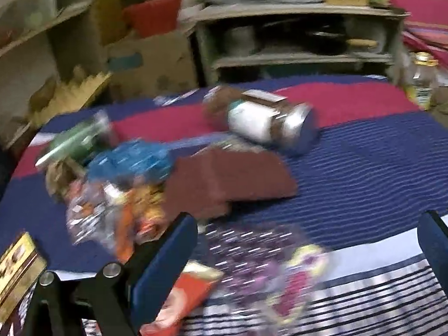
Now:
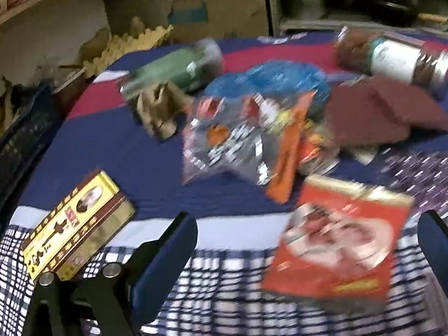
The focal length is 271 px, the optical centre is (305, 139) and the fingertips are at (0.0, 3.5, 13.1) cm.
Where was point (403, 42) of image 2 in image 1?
[258, 102]
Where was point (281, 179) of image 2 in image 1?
[125, 247]
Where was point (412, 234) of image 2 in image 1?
[220, 304]
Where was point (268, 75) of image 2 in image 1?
[119, 158]
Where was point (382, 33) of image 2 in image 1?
[247, 91]
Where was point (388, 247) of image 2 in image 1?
[177, 315]
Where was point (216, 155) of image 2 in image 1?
[86, 225]
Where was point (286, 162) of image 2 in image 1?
[127, 234]
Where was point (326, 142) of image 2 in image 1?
[158, 218]
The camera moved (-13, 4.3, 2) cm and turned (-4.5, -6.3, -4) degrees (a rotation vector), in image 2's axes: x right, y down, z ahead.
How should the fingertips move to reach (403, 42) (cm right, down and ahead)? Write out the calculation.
Same point in image 1: (258, 102)
Lens distortion: too large to triangulate
Estimated depth ≈ 28.7 cm
Right of the camera ≈ 11.4 cm
Down from the camera ≈ -11.2 cm
From the fingertips = (right, down, depth) - fingertips = (11.4, -11.2, 28.7) - (0.0, 3.5, 13.1) = (11.4, -14.7, 15.6) cm
Between the fingers? no
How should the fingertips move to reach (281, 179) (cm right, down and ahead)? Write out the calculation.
Same point in image 1: (125, 247)
Lens distortion: too large to triangulate
Estimated depth ≈ 19.4 cm
Right of the camera = (x - centre x) × depth / focal length = (281 - 305) × 19.4 / 271 = -1.7 cm
Down from the camera = (y - centre y) × depth / focal length = (179 - 139) × 19.4 / 271 = 2.9 cm
From the fingertips = (right, down, depth) - fingertips = (-1.7, 2.9, 19.4) - (0.0, 3.5, 13.1) = (-1.7, -0.6, 6.3) cm
Between the fingers? no
